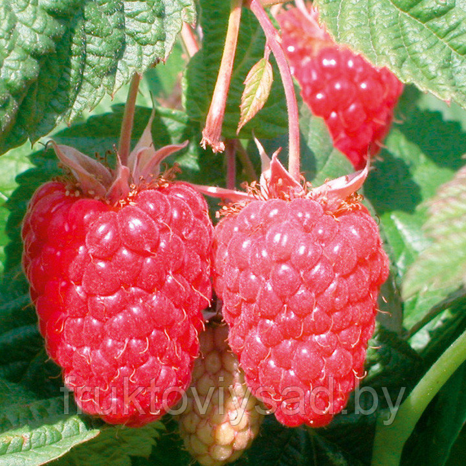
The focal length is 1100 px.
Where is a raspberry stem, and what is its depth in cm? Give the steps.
Pixel: (128, 120)
Edge pixels: (122, 163), (136, 73)
Size in pixels = √((136 − 122)² + (163 − 73)²) = 91 px
Actual size ≈ 1.2 cm
Distance from the camera = focal length × actual size / size in pixels = 1100 × 1.2 / 91 = 14.5 cm
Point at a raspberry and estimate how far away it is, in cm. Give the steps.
Pixel: (119, 290)
Edge pixels: (103, 167), (138, 424)
Size in pixels = √((138 − 103)² + (424 − 167)²) = 259 px
Actual size ≈ 3.1 cm
Distance from the camera = focal length × actual size / size in pixels = 1100 × 3.1 / 259 = 13.2 cm
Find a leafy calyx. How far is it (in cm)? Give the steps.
Pixel: (290, 186)
Edge pixels: (192, 185), (362, 185)
Size in pixels = 362 − 192 = 170 px
Actual size ≈ 2.1 cm
Distance from the camera = focal length × actual size / size in pixels = 1100 × 2.1 / 170 = 13.6 cm
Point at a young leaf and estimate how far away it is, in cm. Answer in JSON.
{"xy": [255, 90], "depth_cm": 13.9}
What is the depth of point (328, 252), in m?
0.132
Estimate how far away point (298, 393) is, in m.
0.134
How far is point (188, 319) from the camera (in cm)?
13.7
